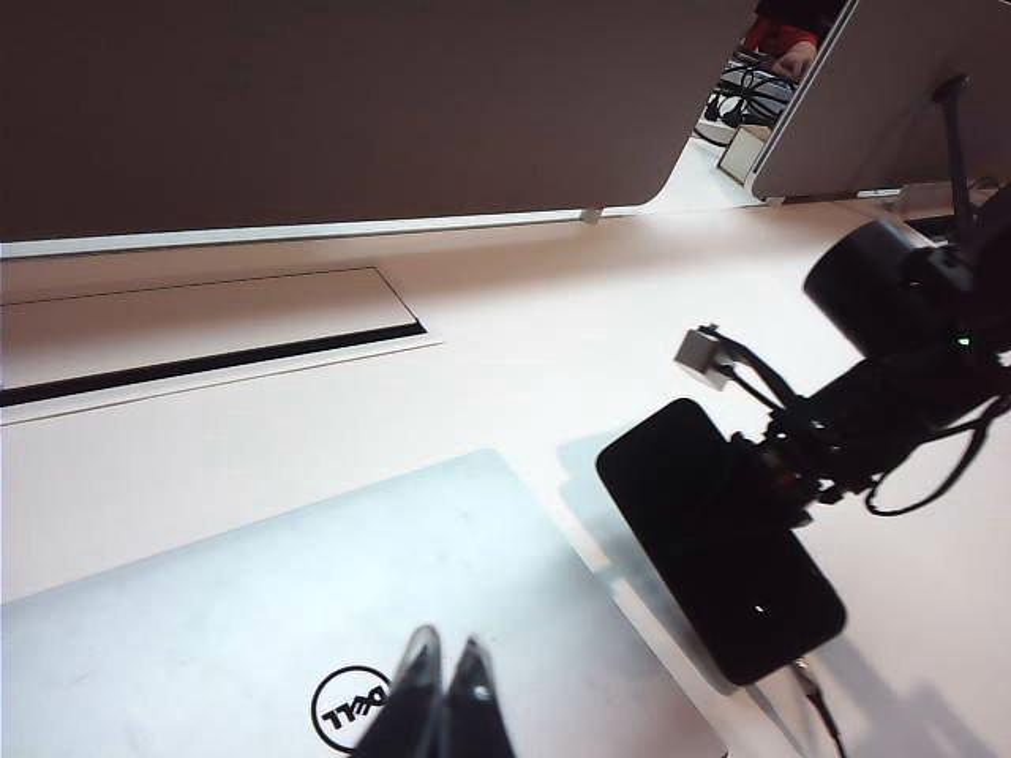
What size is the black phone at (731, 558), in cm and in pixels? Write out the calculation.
Real size ~ 15.6 cm
Endpoints: (645, 421), (794, 657)
Size in the image = sqrt((794 - 645)**2 + (657 - 421)**2) = 279 px
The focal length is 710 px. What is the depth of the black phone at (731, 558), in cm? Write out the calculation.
Distance from the camera = focal length * real size / size in the image = 710 * 15.6 / 279 = 39.7 cm
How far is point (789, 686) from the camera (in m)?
0.44
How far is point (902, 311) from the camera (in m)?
0.36
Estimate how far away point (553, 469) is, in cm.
51.7
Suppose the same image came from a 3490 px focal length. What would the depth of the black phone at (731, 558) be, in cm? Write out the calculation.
Distance from the camera = focal length * real size / size in the image = 3490 * 15.6 / 279 = 195.1 cm
